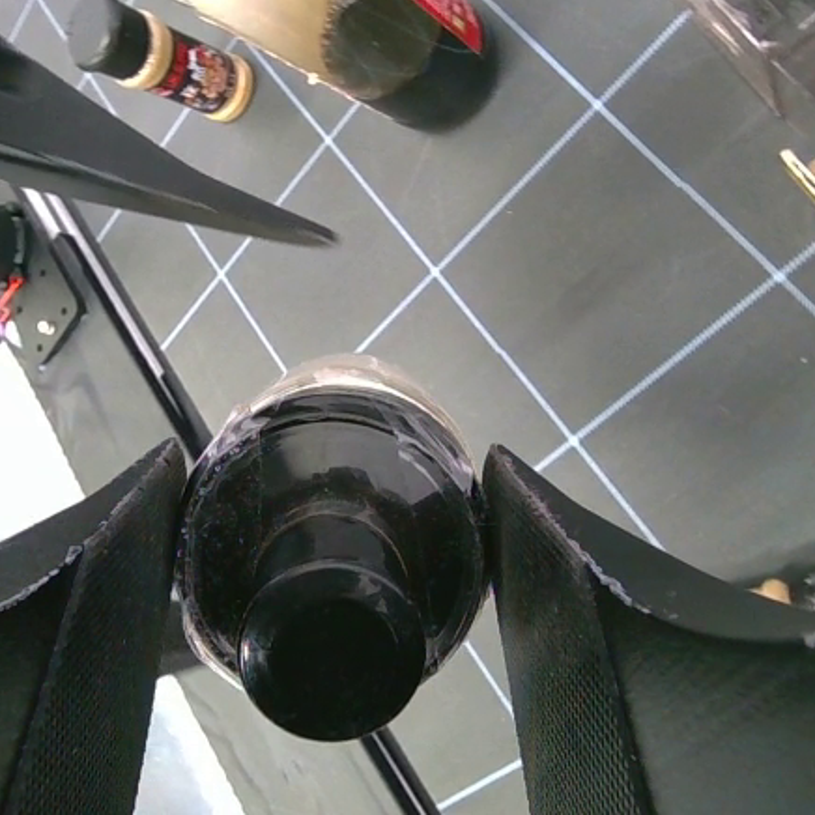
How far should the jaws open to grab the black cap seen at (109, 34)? 0.042 meters
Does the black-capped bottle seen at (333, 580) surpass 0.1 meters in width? nope
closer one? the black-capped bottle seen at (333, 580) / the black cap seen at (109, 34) the black-capped bottle
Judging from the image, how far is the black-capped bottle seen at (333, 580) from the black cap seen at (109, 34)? 0.347 meters
